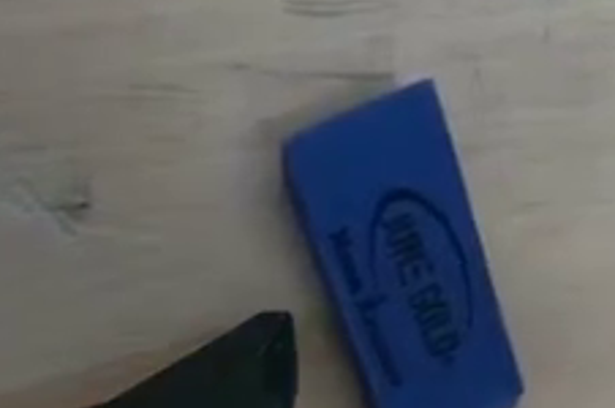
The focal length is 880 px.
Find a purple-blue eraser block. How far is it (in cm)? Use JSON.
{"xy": [371, 170], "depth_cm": 10.5}
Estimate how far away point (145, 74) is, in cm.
9.7
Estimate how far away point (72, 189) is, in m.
0.097
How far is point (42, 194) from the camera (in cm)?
9.5
